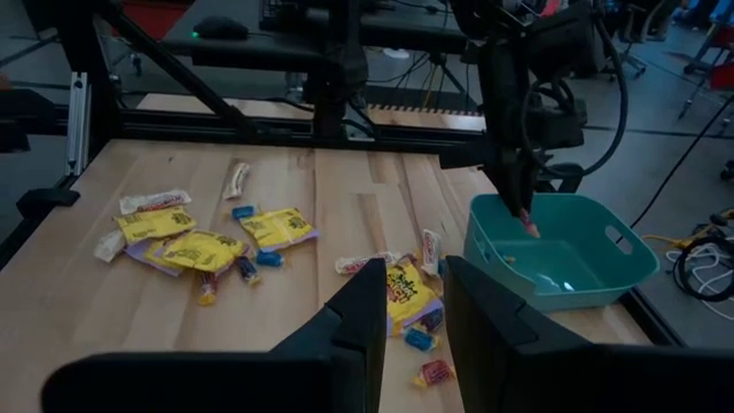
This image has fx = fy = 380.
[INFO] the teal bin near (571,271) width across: 22.0cm
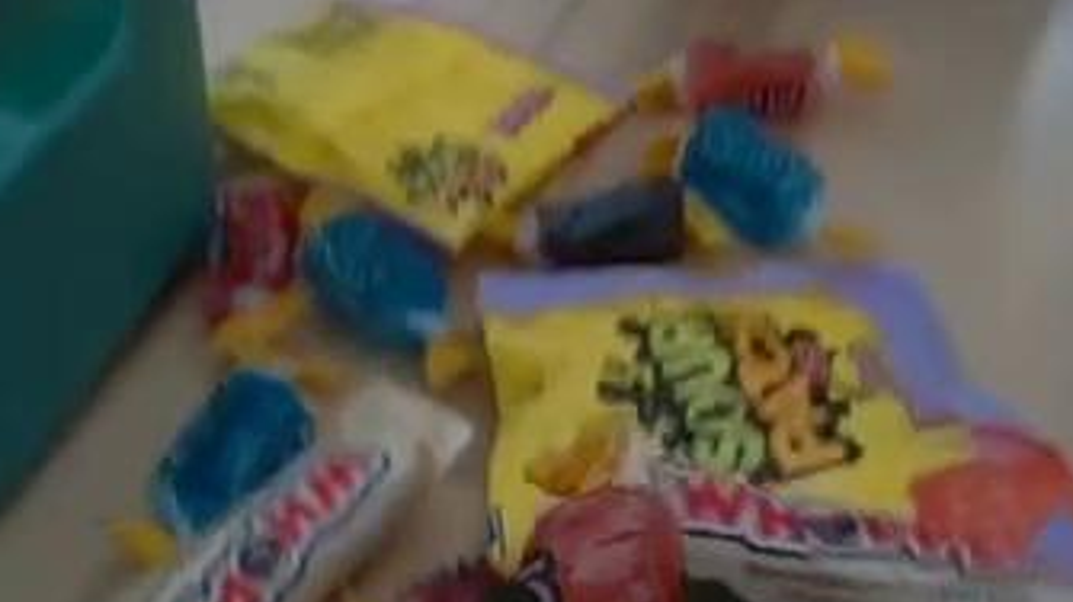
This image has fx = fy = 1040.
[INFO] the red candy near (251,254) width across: 1.7cm
